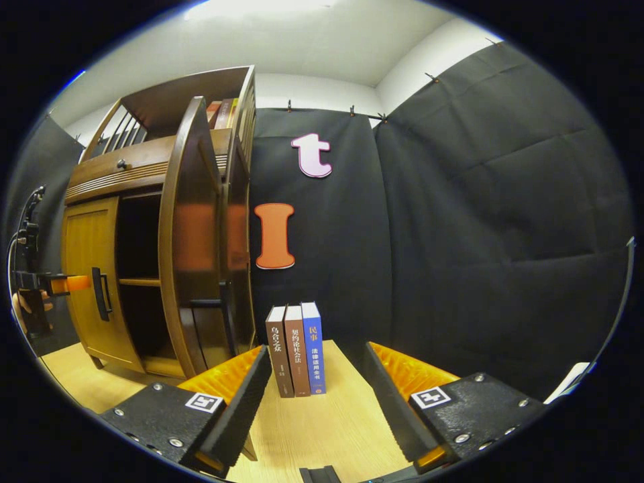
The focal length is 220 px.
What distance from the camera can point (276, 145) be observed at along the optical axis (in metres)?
1.03

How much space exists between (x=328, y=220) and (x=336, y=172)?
301 millimetres

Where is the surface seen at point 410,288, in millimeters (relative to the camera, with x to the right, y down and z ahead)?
(424, 247, 936)

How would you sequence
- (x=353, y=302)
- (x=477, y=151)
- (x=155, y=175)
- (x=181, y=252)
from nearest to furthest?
(x=181, y=252) < (x=155, y=175) < (x=477, y=151) < (x=353, y=302)

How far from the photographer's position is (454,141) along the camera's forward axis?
0.69m

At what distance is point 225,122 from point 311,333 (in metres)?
0.79

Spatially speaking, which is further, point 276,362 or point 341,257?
point 341,257

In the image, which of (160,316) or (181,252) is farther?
(160,316)

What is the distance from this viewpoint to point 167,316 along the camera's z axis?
0.384 feet

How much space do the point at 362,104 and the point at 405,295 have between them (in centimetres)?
209.6

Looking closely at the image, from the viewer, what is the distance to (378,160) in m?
1.13

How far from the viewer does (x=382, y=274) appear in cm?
103.7

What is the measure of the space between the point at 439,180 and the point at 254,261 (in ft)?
3.04

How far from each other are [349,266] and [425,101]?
107.2 centimetres

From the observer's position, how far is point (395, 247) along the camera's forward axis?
3.470ft

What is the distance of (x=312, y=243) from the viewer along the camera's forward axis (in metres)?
1.01

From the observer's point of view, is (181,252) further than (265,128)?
No

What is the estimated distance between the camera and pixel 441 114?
0.71 metres

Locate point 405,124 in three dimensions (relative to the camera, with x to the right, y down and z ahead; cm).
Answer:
(47.5, -73.8, 96.7)

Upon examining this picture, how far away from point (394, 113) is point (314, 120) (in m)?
0.50

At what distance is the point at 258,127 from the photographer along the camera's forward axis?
3.384ft

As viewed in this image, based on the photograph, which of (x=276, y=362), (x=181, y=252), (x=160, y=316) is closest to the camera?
(x=181, y=252)

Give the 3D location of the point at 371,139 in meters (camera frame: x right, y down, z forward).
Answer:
(0.315, -0.710, 1.157)
